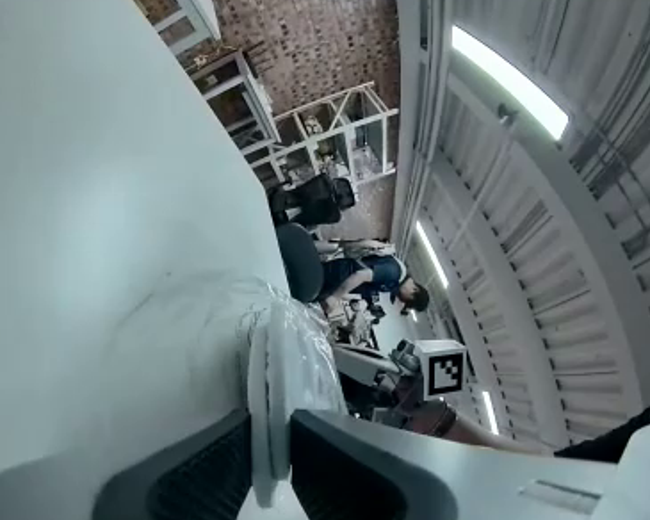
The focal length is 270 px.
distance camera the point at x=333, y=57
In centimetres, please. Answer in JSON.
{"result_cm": 242.5}
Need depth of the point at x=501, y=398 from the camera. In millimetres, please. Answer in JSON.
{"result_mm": 3697}
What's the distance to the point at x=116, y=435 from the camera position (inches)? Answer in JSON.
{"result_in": 3.1}
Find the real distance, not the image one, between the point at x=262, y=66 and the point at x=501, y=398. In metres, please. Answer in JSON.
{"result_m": 5.414}
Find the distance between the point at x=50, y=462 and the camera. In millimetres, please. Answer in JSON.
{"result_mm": 46}
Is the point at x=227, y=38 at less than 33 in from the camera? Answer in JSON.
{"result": false}
